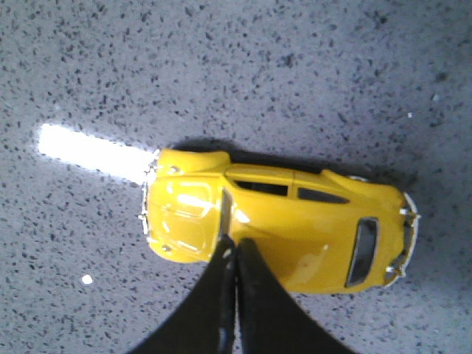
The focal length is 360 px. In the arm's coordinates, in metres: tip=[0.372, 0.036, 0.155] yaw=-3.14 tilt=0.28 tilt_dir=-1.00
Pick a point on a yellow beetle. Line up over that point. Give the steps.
Yellow beetle: pixel (280, 229)
Where the gripper would land: (255, 224)
Gap right in the picture ≈ 0.013 m
Gap up in the picture ≈ 0.010 m
Picture right, in the arm's axes = (cos(yaw), sin(yaw)) = (cos(-3.14), sin(-3.14)) = (-1.000, -0.002)
Picture up, in the arm's axes = (-sin(yaw), cos(yaw)) = (0.002, -1.000)
Move = gap right × picture right + gap up × picture up = 0.013 × (-1.000, -0.002) + 0.010 × (0.002, -1.000) = (-0.013, -0.010) m
Goal = tip + move = (0.372, 0.036) + (-0.013, -0.010) = (0.359, 0.026) m
Length of the move = √((-0.013)² + (-0.010)²) = 0.016 m
Lined up before moving (within 0.02 m)? 0.016 < 0.02, so yes
